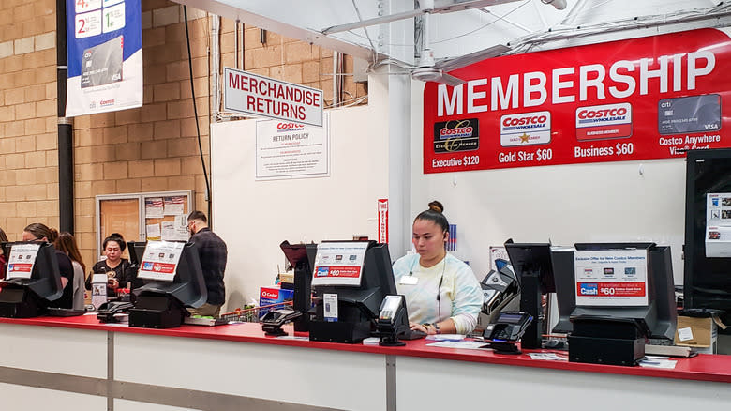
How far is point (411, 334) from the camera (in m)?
3.495
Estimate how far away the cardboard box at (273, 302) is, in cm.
664.5
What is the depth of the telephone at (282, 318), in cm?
365.4
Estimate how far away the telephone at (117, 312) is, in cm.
425.4
